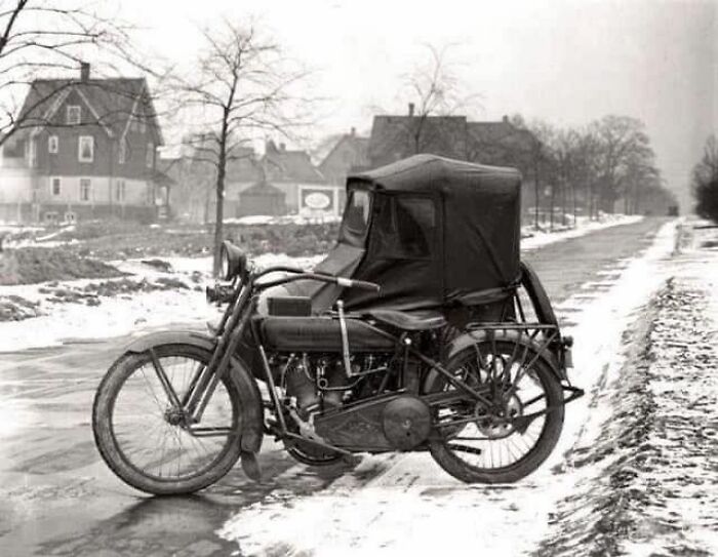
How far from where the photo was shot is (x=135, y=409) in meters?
5.26

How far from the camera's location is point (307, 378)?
17.4 feet

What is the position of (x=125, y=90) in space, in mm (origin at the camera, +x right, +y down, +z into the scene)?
(-4113, -3308, 17172)

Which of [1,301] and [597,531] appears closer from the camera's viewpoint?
[597,531]

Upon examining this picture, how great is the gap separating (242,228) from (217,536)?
37.6 m

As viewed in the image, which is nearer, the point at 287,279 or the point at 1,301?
the point at 287,279

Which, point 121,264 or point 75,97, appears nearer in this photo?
point 121,264

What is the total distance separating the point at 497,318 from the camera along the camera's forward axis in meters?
5.90

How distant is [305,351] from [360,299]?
57cm

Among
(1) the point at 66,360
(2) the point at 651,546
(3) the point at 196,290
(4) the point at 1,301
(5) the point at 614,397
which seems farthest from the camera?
(3) the point at 196,290

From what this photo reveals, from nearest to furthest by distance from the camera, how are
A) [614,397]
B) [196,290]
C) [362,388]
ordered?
[362,388], [614,397], [196,290]

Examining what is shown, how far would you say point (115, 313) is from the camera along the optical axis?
49.6 ft

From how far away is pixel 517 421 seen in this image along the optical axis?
548cm

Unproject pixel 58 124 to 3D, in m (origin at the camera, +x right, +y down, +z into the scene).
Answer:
(-4.87, -2.50, 15.83)

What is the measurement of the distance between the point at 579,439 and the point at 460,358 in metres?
1.42

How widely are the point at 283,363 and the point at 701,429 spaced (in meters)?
2.53

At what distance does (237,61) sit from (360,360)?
63.9 ft

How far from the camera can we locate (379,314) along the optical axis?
17.5 ft

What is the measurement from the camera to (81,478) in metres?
5.59

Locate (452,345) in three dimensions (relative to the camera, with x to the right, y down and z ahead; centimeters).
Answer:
(53, 37, 546)

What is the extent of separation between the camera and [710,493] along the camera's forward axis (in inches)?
178

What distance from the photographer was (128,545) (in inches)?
175

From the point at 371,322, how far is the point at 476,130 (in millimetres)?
40980
